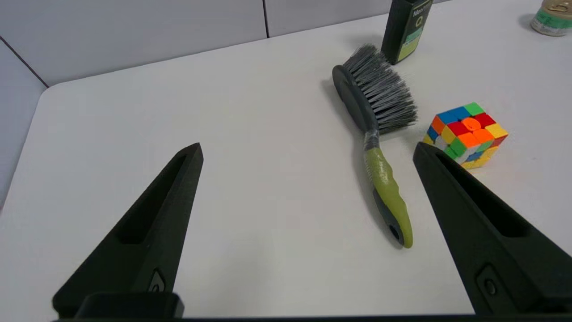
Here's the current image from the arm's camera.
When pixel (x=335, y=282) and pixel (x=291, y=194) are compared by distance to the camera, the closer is pixel (x=335, y=282).
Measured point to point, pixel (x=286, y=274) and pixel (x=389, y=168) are 0.164 m apart.
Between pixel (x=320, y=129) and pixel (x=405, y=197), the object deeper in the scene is pixel (x=320, y=129).
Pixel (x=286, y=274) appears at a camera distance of 0.298 m.
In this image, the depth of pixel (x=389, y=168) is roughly 0.331 m.
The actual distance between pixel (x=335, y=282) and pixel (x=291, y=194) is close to 0.113 m.
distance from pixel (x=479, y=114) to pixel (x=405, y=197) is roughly 0.129 m
